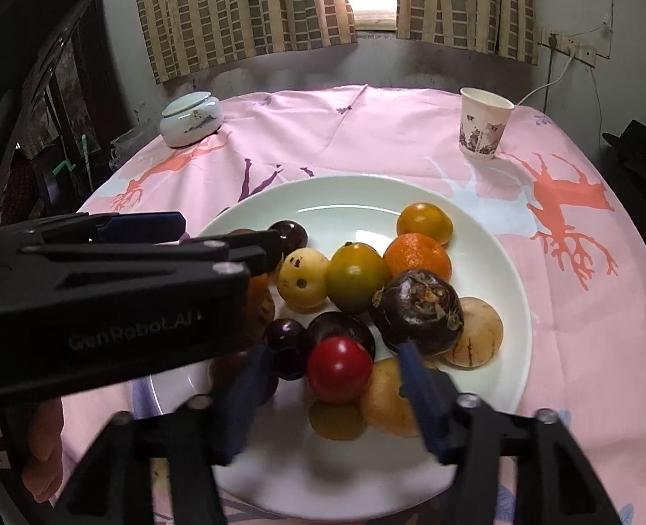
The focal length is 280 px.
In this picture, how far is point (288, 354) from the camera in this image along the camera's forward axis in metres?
0.131

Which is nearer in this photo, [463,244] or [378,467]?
[378,467]

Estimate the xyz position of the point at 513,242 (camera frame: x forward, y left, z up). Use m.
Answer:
(0.208, -0.167, 0.020)

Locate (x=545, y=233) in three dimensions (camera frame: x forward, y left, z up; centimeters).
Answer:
(20.6, -20.9, 3.1)

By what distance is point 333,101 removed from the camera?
0.479 m

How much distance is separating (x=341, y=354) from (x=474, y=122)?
0.319 metres

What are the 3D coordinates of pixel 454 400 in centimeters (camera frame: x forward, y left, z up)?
(7.5, -4.1, -4.3)

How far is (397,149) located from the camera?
0.342 m

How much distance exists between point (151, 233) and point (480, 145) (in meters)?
0.361

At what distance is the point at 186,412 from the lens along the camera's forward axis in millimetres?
67

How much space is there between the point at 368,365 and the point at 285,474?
77mm

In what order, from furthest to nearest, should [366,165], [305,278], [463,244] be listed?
[366,165] → [463,244] → [305,278]

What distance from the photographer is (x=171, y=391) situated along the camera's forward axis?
0.144 meters

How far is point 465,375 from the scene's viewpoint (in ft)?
0.470

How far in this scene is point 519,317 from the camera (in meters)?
0.140

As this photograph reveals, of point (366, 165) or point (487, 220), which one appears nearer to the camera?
point (487, 220)

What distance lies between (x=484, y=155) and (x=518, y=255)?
0.578 ft

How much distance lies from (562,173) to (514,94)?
778 millimetres

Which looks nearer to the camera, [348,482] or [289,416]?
[348,482]

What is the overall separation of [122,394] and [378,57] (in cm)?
112.2

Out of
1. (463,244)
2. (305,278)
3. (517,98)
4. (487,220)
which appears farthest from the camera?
(517,98)

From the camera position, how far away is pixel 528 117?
15.37 inches

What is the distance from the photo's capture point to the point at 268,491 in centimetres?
10.1
